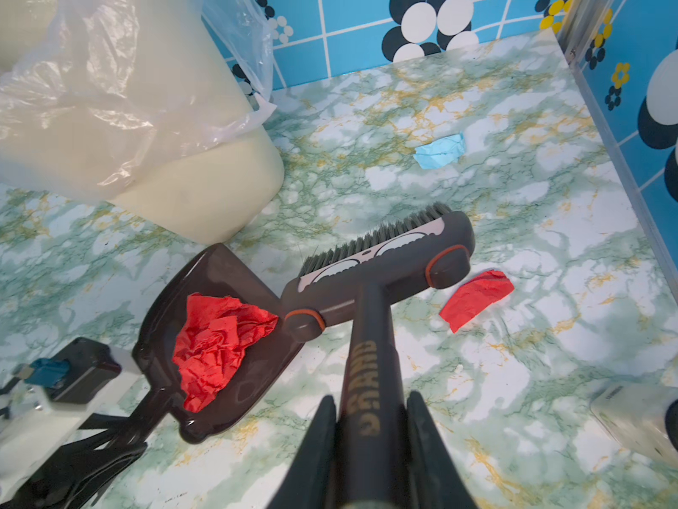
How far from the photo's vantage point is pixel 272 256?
1.404 ft

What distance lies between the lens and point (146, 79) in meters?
0.223

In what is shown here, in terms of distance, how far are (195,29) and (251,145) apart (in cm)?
14.0

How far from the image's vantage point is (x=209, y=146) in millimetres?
303

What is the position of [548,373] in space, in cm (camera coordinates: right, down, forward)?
(22.7, 12.0, 29.0)

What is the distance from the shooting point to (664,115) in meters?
0.315

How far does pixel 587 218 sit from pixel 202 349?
1.533 feet

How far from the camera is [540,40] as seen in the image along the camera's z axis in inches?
16.98

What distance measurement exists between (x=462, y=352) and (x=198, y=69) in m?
0.370

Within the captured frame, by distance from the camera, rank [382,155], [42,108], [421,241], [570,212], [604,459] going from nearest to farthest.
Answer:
1. [421,241]
2. [42,108]
3. [604,459]
4. [570,212]
5. [382,155]

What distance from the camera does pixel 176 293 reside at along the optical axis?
34.5cm

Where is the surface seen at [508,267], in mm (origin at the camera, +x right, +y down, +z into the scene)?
(211, 15, 335)

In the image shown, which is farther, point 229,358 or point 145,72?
point 229,358

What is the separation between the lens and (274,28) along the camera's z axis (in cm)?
45.1

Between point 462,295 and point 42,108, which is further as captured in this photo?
point 462,295

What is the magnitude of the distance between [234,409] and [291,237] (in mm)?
216

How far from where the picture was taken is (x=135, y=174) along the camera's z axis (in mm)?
279

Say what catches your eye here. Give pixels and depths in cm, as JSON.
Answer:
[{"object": "small red scrap", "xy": [476, 293], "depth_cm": 32.5}, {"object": "light blue scrap", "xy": [441, 149], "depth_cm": 39.4}, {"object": "crumpled red paper scrap", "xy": [214, 339], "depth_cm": 30.5}, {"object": "dark brush", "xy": [380, 260], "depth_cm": 16.3}, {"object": "black-lidded jar", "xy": [662, 427], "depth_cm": 18.9}]
